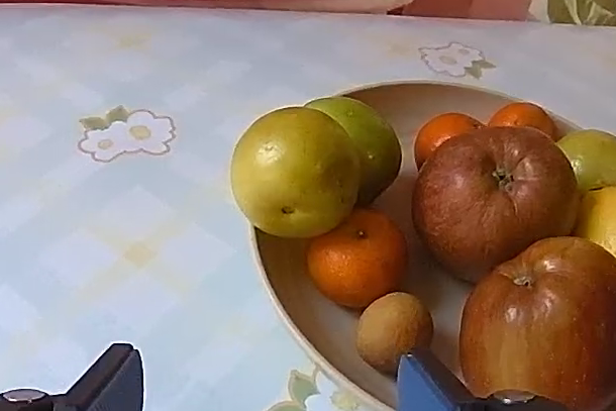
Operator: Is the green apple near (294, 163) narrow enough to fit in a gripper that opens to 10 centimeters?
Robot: Yes.
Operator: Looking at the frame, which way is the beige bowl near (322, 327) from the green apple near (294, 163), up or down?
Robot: Down.
